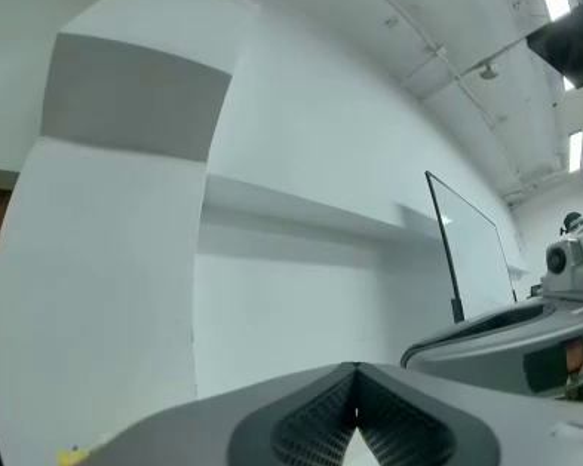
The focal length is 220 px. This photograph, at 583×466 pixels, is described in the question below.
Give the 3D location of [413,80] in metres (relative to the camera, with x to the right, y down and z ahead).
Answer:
(1.066, -1.510, 1.732)

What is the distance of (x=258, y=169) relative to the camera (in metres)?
0.618

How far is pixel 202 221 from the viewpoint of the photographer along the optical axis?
2.149ft

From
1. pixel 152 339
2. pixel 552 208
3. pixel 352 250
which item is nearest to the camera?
pixel 152 339

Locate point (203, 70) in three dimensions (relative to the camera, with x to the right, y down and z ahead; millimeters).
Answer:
(-196, -333, 424)

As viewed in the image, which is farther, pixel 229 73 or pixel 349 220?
pixel 349 220

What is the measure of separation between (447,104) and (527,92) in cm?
121.4

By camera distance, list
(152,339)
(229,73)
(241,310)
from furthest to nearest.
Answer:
(241,310) > (229,73) > (152,339)

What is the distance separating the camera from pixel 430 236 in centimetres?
99.5

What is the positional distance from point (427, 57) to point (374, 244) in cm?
188.6

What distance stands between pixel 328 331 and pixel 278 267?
0.902 feet

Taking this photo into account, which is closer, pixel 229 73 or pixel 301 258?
pixel 229 73

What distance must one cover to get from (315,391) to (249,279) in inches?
23.69

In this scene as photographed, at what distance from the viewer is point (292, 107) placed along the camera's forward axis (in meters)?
0.798

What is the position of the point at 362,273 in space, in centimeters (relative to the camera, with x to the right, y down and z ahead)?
(28.8, 16.8, 87.2)

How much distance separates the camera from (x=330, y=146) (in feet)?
2.702

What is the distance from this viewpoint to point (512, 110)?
183.4 cm

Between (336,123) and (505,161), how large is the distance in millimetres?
3559

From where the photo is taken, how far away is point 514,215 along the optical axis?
10.762 feet

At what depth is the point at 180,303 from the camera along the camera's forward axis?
1.308 ft

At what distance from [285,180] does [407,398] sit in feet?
2.071

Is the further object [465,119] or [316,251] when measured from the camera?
[465,119]

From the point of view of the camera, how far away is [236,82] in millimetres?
699
